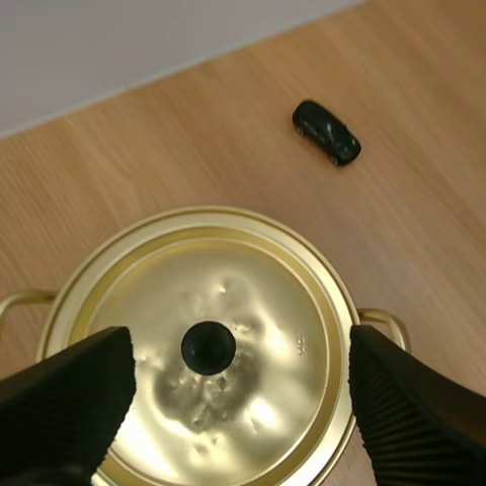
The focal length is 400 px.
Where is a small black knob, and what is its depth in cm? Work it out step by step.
Pixel: (207, 347)
Edges: (181, 348), (235, 348)
Size in the image = 235 - 181 = 54 px
True size ≈ 2.6 cm
Depth = focal length * true size / size in the image = 400 * 2.6 / 54 = 19.3 cm
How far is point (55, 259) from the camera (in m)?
0.285
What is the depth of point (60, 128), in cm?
32.1
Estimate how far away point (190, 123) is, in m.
0.341
